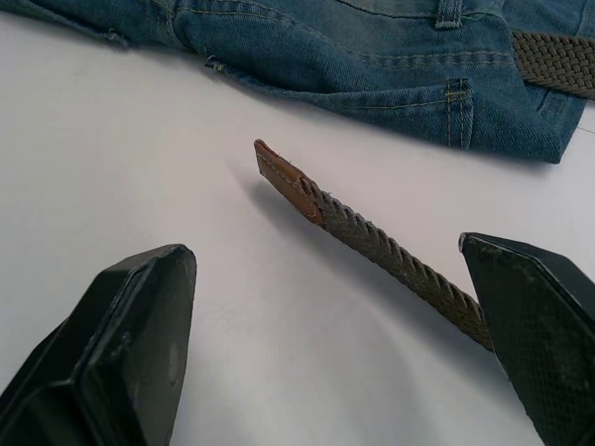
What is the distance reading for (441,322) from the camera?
13.2cm

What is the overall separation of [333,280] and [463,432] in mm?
61

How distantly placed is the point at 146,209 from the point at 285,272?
0.196ft

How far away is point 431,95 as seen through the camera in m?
0.188

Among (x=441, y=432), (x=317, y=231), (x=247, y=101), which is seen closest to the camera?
(x=441, y=432)

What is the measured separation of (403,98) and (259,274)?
0.115 meters

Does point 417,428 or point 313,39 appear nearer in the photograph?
point 417,428

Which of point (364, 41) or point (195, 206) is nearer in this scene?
point (195, 206)

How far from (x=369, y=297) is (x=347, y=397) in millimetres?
35

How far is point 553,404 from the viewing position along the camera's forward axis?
6.5cm

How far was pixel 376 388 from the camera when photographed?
11.9cm

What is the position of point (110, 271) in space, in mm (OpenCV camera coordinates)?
(-36, 9, 74)

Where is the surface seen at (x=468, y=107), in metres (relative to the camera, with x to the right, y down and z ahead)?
(0.082, -0.055, 0.184)

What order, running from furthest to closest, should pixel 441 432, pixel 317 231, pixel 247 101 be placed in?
pixel 247 101 > pixel 317 231 > pixel 441 432

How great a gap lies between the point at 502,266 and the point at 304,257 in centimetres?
7.7

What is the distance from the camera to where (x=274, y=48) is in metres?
0.202

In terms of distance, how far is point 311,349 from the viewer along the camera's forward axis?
4.91 inches

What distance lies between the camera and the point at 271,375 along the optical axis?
11.9 centimetres

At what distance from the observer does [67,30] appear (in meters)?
0.224

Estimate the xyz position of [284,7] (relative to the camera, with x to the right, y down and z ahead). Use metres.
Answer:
(-0.007, -0.116, 0.209)

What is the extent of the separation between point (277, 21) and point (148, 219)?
0.124 metres

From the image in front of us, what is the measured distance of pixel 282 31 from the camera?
7.81 inches

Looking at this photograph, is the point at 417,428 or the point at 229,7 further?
the point at 229,7
